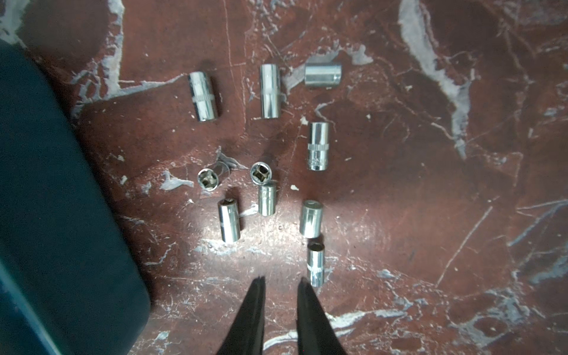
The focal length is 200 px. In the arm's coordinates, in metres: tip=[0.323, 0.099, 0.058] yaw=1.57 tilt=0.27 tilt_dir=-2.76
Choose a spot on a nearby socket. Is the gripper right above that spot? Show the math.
Nearby socket: at (314, 264)
Going straight down, the gripper lands at: (287, 235)
Offset right in the picture ~ 0.020 m
Offset up in the picture ~ -0.014 m
Picture right, in the arm's axes = (cos(yaw), sin(yaw)) = (cos(1.57), sin(1.57)) = (0.001, 1.000)
Picture up, in the arm's axes = (-sin(yaw), cos(yaw)) = (-1.000, 0.001)
Move = offset right * picture right + offset up * picture up = 0.020 * (0.001, 1.000) + (-0.014) * (-1.000, 0.001) = (0.014, 0.020) m
Goal = tip + move = (0.323, 0.099) + (0.014, 0.020) = (0.337, 0.119) m
Distance to move = sqrt(0.014**2 + 0.020**2) = 0.024 m
Lined up (within 0.02 m)? 0.024 >= 0.02, so no
